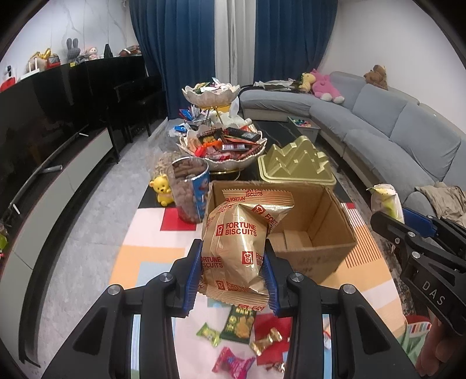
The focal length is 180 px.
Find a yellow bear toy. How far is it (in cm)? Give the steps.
Position in the image: (160, 186)
Edge pixels: (156, 177), (170, 203)
Apparent span = sqrt((170 - 156)**2 + (203 - 177)**2) = 30 px
True span ~ 8.2 cm
Depth = focal length * true span / apparent span = 180 * 8.2 / 30 = 49.2 cm
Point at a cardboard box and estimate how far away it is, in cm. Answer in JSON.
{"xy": [316, 236], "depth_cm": 36.1}
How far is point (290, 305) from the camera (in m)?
0.062
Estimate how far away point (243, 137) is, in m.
0.554
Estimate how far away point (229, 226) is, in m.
0.099
